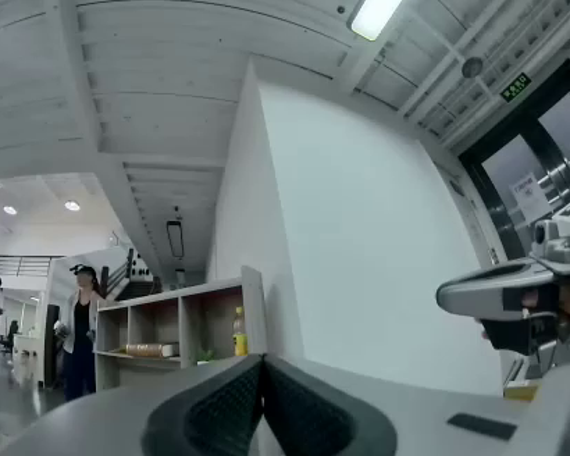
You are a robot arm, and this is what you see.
The surface at (378, 363): less than 100 cm from camera?
[1] No
[2] Yes
Answer: 2
How far is it from the surface at (282, 217) over to the surface at (378, 363)?
[1] 214.7 cm
[2] 109.8 cm
[3] 56.1 cm
[4] 28.7 cm
Answer: 3
If you stretched a string from the surface at (294, 160) straight to the surface at (342, 132), how long would it be?
[1] 48.0 cm
[2] 18.4 cm
[3] 77.4 cm
[4] 29.7 cm
Answer: 1
Could you estimate how far the surface at (294, 160) is from the camera?
[1] 31.9 cm
[2] 51.7 cm
[3] 83.8 cm
Answer: 3
The surface at (88, 200) nearer to the lens than the surface at (282, 217)?
[1] No
[2] Yes
Answer: 1
How far does the camera sit from the surface at (342, 132)?
[1] 112.7 cm
[2] 71.1 cm
Answer: 1
